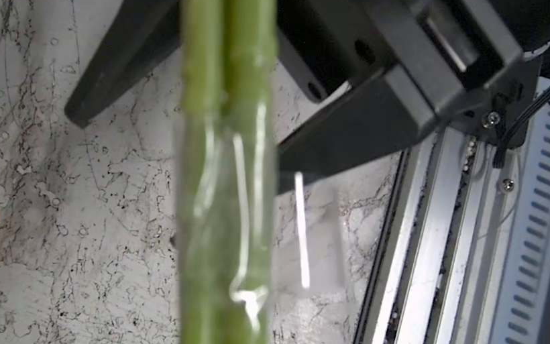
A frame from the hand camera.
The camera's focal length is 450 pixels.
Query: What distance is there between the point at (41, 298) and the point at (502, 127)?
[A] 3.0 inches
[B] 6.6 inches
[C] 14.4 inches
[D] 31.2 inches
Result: C
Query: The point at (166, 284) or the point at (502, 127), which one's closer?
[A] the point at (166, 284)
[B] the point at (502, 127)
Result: A
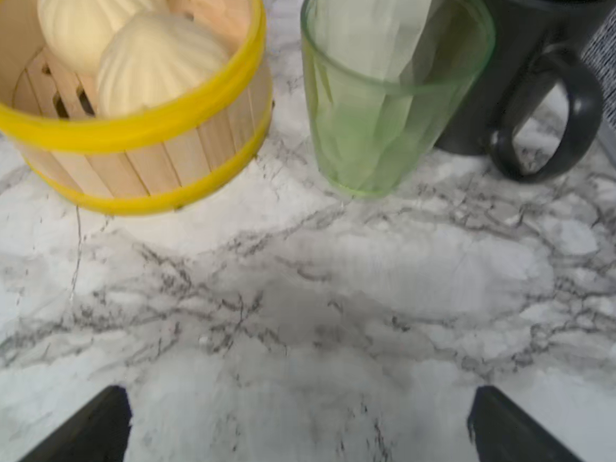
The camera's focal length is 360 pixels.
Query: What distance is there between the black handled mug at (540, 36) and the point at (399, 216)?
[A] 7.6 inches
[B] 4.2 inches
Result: B
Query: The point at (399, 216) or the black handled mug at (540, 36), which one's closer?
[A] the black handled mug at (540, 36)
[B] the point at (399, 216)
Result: A
